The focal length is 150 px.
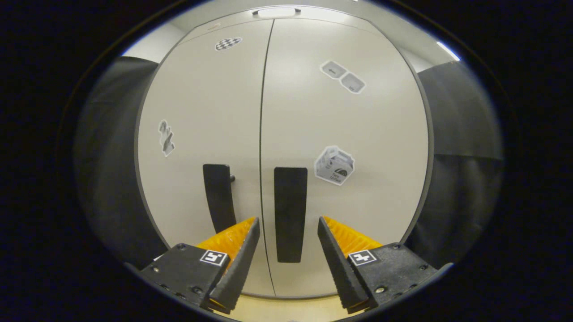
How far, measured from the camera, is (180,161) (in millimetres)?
178

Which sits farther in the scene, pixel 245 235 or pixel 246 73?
pixel 246 73

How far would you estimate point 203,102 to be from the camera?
0.538ft

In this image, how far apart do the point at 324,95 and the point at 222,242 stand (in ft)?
0.69

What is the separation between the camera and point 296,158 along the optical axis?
0.567ft

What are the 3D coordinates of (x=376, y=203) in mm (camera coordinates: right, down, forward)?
(134, 67, 181)

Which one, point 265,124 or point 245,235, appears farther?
point 265,124

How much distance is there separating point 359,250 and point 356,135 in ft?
0.49

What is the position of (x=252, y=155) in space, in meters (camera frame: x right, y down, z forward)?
(-0.044, -0.013, 0.175)

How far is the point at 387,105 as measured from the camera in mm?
158

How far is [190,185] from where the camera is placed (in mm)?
183

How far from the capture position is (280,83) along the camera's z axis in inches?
6.29

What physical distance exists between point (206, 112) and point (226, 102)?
33mm

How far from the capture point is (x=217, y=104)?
0.541 ft

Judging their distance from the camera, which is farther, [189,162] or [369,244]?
[189,162]

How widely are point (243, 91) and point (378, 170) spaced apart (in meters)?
0.22

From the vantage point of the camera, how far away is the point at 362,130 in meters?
0.17

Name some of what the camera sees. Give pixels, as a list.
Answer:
- dark upright handle [291,197]
